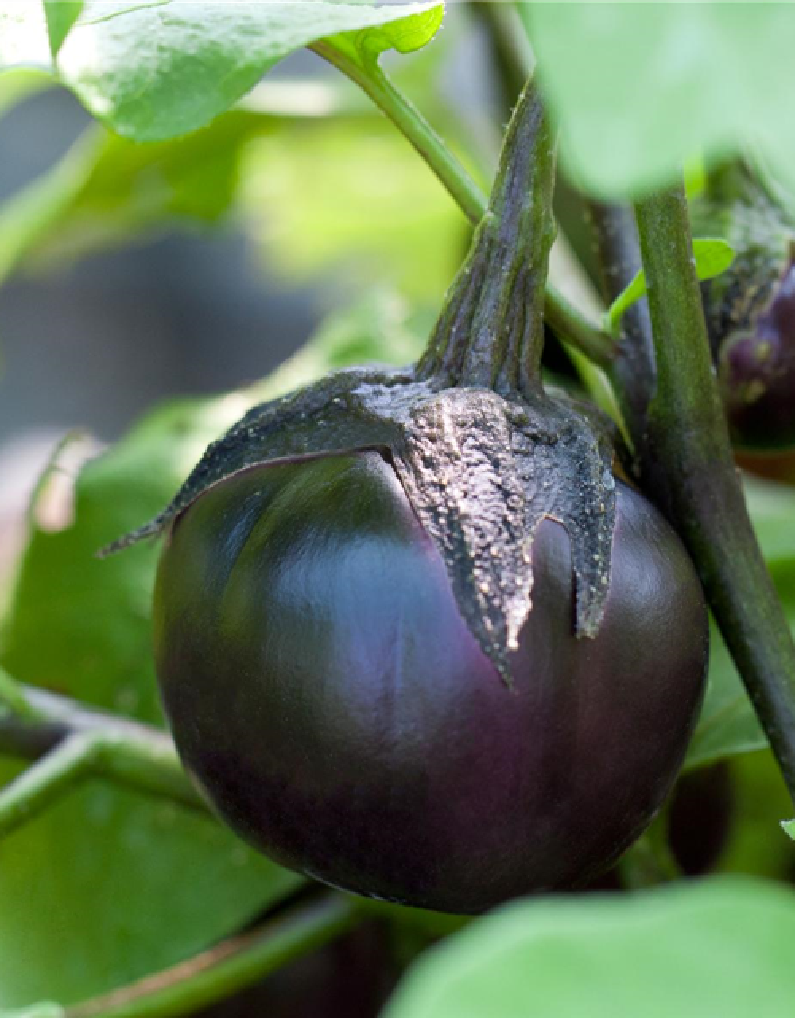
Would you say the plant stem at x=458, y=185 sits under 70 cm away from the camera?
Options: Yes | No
Yes
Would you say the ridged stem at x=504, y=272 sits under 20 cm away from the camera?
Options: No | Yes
No
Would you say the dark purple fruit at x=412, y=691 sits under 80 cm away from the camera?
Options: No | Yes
Yes
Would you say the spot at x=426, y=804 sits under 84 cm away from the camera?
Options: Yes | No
Yes
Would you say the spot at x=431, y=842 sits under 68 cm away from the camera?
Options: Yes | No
Yes
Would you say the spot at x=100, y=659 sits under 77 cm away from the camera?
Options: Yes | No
Yes
